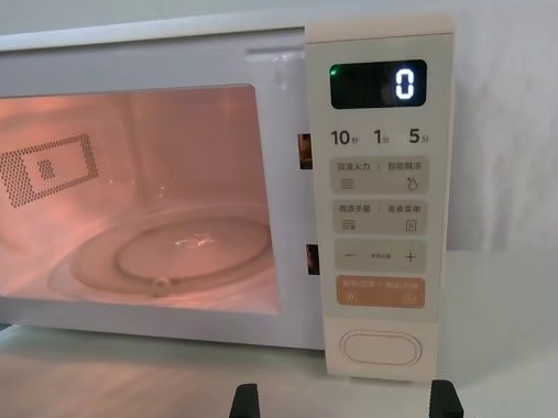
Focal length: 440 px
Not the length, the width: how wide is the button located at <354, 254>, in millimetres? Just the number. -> 21
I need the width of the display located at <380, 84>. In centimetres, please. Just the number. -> 2.3
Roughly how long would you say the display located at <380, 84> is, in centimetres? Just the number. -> 5.2
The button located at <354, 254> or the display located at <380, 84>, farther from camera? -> button
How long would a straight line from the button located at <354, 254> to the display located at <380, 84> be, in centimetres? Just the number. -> 10.4
